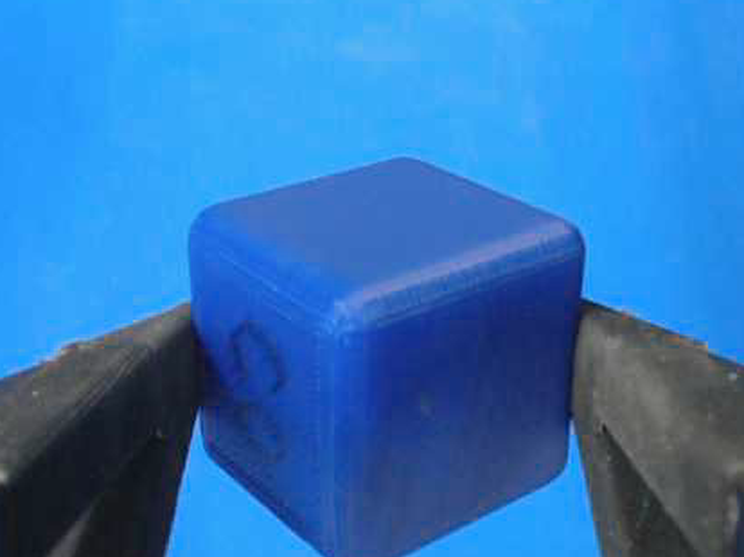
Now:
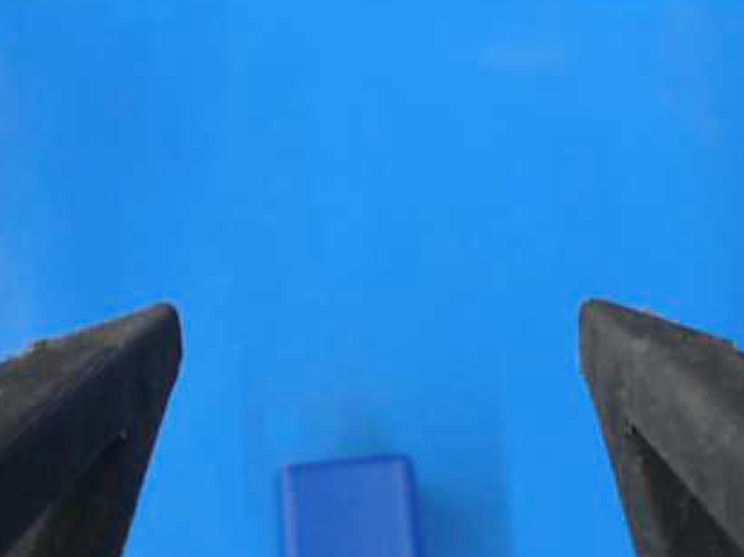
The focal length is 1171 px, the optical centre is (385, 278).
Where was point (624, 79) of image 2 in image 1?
[452, 45]
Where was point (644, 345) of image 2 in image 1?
on the gripper
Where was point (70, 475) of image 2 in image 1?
on the gripper
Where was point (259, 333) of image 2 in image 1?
[123, 242]
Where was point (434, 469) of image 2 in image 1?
hidden
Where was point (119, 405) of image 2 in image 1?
on the gripper
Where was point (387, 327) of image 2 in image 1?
hidden
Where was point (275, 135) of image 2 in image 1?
[144, 74]
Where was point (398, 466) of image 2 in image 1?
hidden
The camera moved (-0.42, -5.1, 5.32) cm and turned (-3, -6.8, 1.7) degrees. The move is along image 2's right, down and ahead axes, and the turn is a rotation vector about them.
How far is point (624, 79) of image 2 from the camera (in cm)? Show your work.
Same point in image 1: (452, 45)
Lens distortion: small
Without the rotation = (452, 45) rotated by (3, 6.8, -1.7) degrees = (587, -27)
Parallax in y = -27 − 79 = -106 px
Pixels from centre = -27 − 278 = -305 px
Depth = (focal length × move down − pixels from centre × move ahead) / parallax = (1171 × (-5.1) − (-305) × 5.32) / (-106) = (-5972.1 − (-1622.6)) / (-106) = -4349.5 / (-106) = 41.0 cm
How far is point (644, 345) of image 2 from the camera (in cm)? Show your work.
Same point in image 1: it moves with the camera, so can't triangulate
Depth ≈ 12.6 cm
